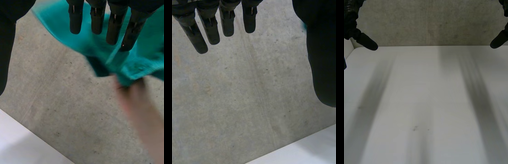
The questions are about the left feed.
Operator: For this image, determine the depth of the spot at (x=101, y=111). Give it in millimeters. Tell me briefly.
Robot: 681 mm or so.
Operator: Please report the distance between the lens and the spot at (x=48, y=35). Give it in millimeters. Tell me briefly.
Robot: Looks like 725 mm.
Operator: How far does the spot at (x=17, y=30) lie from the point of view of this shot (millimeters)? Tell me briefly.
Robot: 748 mm.
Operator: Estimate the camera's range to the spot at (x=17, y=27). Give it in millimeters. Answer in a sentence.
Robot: I'd estimate 747 mm.
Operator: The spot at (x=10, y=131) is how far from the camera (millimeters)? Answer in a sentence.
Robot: The camera is 607 mm from the spot at (x=10, y=131).
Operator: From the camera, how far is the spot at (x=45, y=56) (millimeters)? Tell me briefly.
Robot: 722 mm from the camera.
